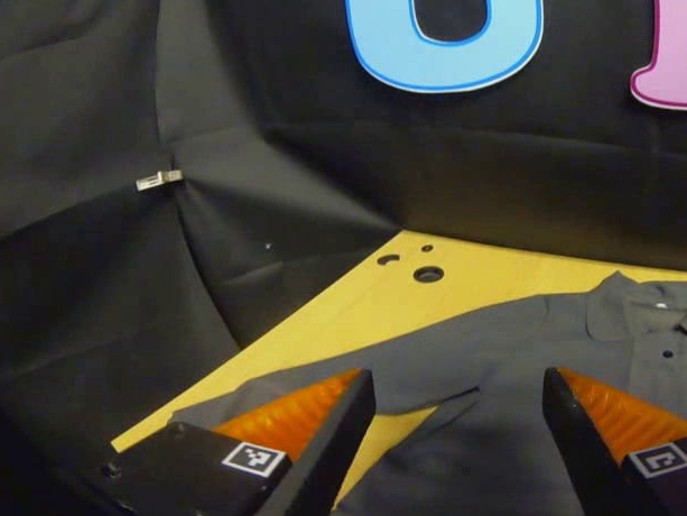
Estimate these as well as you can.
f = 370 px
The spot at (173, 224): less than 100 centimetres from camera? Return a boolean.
True

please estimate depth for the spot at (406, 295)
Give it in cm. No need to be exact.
58 centimetres.

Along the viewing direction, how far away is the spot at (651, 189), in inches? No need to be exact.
13 inches.

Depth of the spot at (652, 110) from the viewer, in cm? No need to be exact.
27 centimetres.

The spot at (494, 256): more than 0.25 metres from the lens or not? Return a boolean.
True

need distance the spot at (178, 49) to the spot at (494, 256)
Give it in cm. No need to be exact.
85 centimetres.

